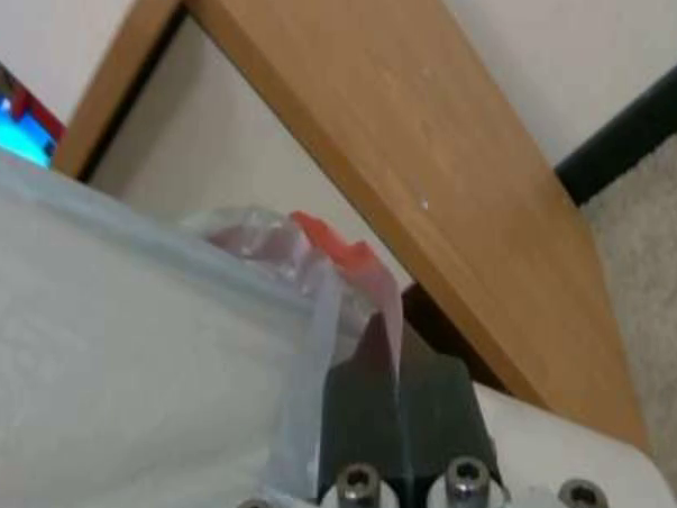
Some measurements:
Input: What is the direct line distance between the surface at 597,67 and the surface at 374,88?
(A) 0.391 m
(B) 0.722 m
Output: A
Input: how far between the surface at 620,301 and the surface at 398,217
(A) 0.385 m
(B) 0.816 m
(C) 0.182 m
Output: A
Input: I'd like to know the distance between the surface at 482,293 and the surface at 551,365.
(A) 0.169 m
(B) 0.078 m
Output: B
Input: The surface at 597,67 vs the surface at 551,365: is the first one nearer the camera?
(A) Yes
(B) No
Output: B
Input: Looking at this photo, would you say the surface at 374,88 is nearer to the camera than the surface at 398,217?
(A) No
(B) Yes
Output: A
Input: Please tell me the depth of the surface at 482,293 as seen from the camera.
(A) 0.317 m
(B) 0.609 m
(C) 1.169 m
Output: A
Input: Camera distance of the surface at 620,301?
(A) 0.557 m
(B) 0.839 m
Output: A
